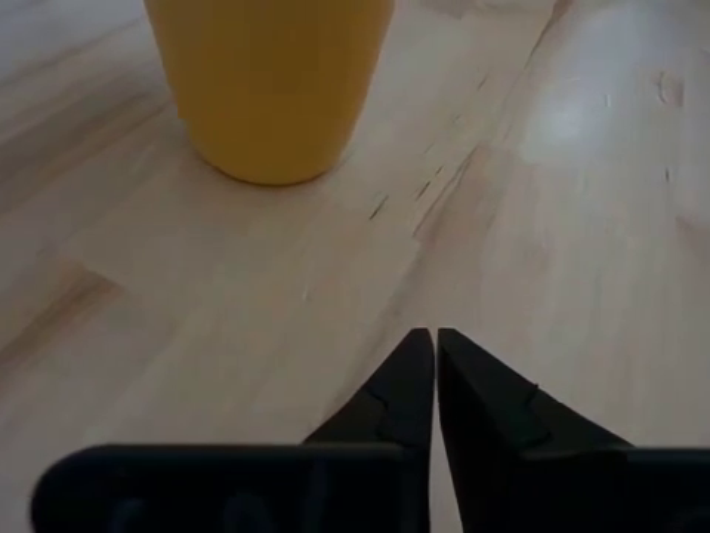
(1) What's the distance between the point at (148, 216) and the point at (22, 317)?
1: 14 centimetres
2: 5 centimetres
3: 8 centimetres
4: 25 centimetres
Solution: 2
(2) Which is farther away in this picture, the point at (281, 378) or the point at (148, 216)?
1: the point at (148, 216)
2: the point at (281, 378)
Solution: 1
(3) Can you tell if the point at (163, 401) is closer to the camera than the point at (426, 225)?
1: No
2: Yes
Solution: 2
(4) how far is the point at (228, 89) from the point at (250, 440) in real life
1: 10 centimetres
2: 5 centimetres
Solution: 1
